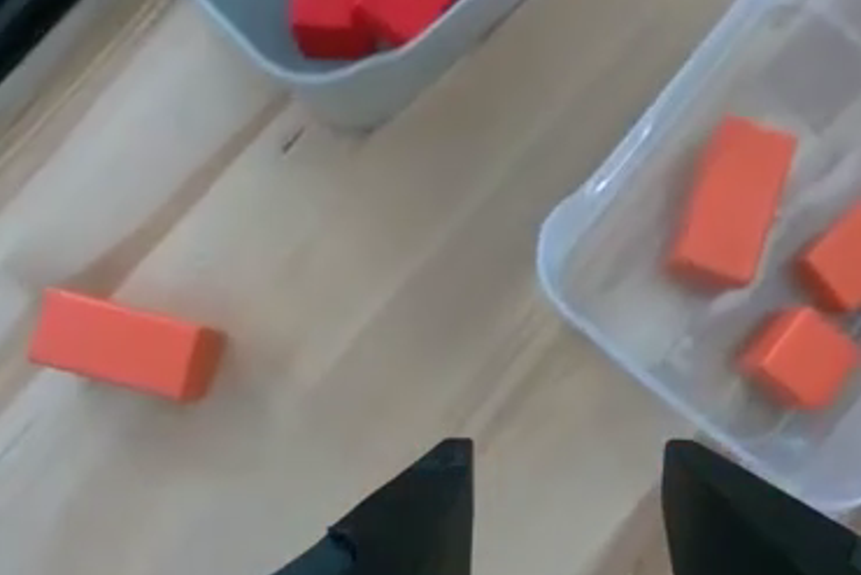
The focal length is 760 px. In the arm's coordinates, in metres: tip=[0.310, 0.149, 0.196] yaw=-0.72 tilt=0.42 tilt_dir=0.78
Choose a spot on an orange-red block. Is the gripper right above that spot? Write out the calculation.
Orange-red block: pixel (117, 343)
Spot straight below the gripper: (525, 429)
Gap right in the image ≈ -0.155 m
Gap up in the image ≈ 0.034 m
Image right, in the arm's axes = (cos(yaw), sin(yaw)) = (cos(-0.72), sin(-0.72)) = (0.752, -0.659)
Image up, in the arm's axes = (-sin(yaw), cos(yaw)) = (0.659, 0.752)
Move = gap right × image right + gap up × image up = -0.155 × (0.752, -0.659) + 0.034 × (0.659, 0.752) = (-0.094, 0.128) m
Goal = tip + move = (0.310, 0.149) + (-0.094, 0.128) = (0.216, 0.277) m
Distance to move = √((-0.094)² + 0.128²) = 0.159 m
Lined up (within 0.02 m)? 0.159 ≥ 0.02, so no
